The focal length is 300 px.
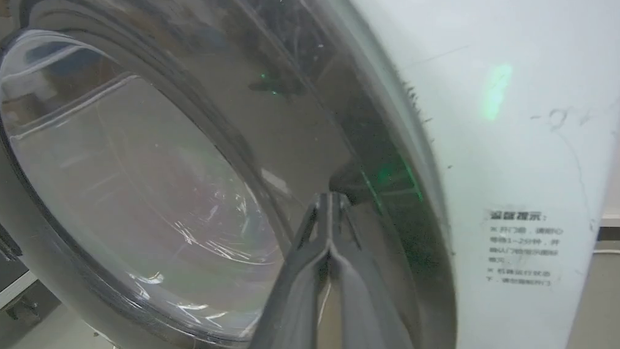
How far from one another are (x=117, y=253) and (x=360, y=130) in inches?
13.79

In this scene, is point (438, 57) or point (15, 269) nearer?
point (438, 57)

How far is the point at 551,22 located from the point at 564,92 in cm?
2.4

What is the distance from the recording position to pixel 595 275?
0.569 m

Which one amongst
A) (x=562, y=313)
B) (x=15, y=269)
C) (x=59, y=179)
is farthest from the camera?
(x=15, y=269)

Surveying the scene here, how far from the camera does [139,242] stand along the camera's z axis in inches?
13.13

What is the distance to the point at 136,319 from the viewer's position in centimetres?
33.6

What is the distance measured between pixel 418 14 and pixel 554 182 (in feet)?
0.277

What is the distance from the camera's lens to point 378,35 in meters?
0.114

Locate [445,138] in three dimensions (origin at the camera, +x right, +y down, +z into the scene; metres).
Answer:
(0.056, -0.015, 0.122)

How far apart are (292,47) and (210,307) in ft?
0.993

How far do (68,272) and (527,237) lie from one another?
43.1 cm

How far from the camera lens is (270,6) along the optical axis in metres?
0.092

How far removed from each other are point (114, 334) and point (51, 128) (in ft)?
0.796

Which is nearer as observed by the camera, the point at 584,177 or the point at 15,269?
the point at 584,177

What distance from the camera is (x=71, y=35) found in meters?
0.154

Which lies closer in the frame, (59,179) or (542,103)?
(542,103)

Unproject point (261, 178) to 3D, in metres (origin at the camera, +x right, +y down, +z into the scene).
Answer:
(-0.023, 0.002, 0.140)

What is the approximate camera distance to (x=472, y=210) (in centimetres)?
13.3

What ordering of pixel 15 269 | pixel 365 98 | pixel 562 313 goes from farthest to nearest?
pixel 15 269, pixel 562 313, pixel 365 98

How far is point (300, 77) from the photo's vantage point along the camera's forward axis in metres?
0.102

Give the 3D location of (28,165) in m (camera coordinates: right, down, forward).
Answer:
(-0.274, -0.009, 0.292)

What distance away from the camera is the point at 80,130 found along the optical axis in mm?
270
